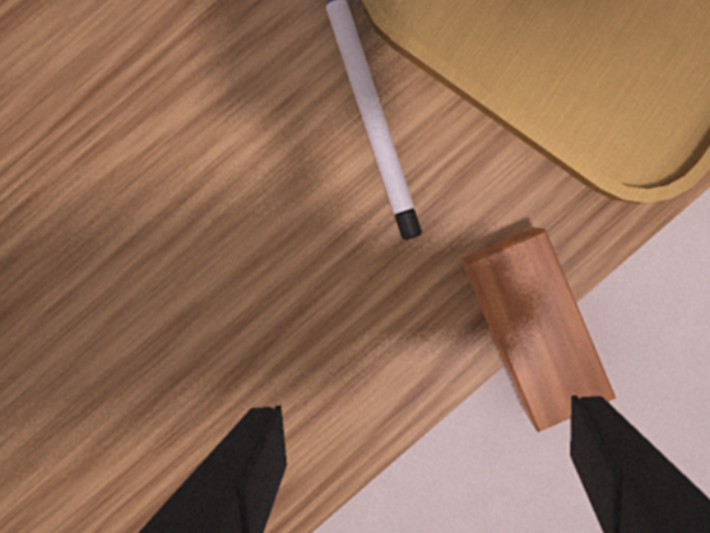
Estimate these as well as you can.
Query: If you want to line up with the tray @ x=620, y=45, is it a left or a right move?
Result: It's right for the tray @ x=620, y=45.
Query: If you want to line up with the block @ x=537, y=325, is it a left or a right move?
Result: It's right for the block @ x=537, y=325.
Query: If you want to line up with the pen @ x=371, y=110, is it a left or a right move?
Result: It's left for the pen @ x=371, y=110.
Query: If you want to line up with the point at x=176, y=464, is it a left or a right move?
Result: It's left for the point at x=176, y=464.
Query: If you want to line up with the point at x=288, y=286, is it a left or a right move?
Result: It's left for the point at x=288, y=286.
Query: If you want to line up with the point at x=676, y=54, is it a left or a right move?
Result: It's right for the point at x=676, y=54.
